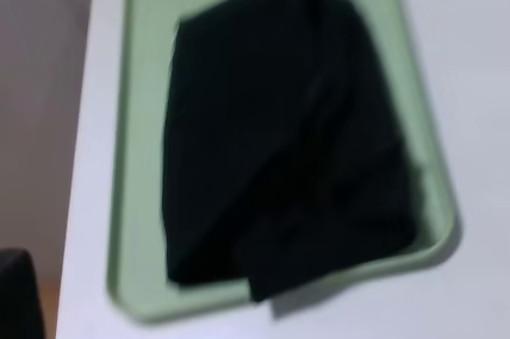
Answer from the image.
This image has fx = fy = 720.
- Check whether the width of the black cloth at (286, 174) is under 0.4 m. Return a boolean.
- True
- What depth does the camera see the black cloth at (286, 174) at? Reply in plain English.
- Maybe 0.504 m.
